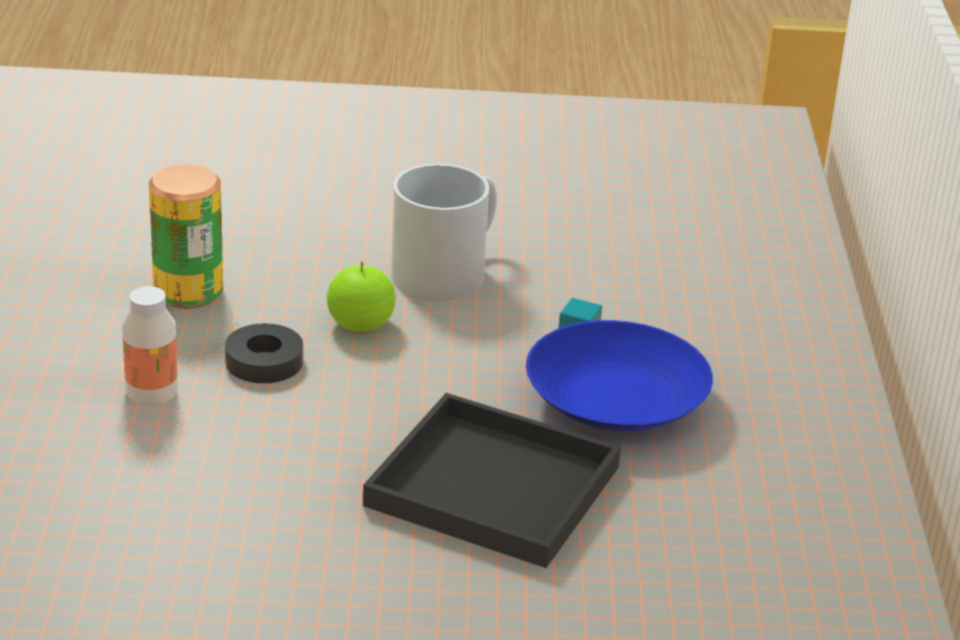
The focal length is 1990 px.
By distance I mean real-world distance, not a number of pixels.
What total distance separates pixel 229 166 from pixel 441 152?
230mm

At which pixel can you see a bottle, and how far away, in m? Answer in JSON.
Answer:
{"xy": [149, 348], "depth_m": 1.703}

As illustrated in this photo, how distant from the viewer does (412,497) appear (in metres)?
1.60

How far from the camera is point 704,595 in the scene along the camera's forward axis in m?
1.55

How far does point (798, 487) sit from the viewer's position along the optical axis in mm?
1678

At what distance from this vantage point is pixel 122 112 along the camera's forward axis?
7.229 feet

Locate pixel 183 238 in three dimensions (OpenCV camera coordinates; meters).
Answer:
(-0.272, -0.075, 1.823)

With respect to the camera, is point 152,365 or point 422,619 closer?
point 422,619

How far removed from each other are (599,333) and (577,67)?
231.4 cm

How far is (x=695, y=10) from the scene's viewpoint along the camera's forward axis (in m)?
4.35

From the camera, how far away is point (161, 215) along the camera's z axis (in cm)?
181.7

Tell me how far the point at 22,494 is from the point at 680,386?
580 mm

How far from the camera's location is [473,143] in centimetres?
218.2

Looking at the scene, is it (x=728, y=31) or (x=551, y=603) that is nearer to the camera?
(x=551, y=603)

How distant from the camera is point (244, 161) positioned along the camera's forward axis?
83.49 inches

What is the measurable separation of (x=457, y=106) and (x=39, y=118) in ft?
1.52

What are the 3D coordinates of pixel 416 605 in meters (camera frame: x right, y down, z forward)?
(-0.049, 0.219, 1.526)
